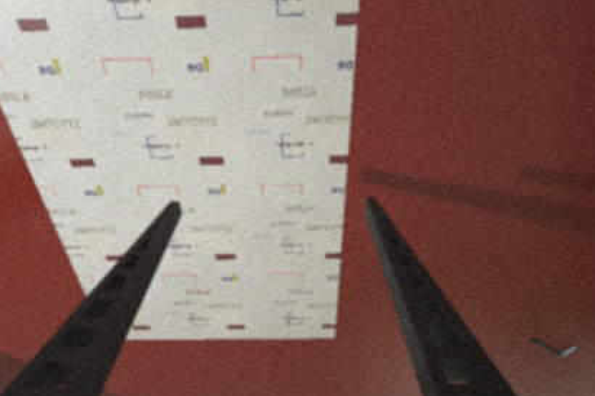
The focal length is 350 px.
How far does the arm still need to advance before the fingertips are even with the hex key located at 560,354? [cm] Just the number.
7.4
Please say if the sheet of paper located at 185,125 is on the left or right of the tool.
left
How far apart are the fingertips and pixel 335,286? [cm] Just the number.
15.5
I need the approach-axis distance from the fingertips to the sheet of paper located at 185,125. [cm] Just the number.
6.8
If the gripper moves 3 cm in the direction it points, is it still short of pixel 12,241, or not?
yep
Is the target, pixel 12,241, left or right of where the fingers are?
left
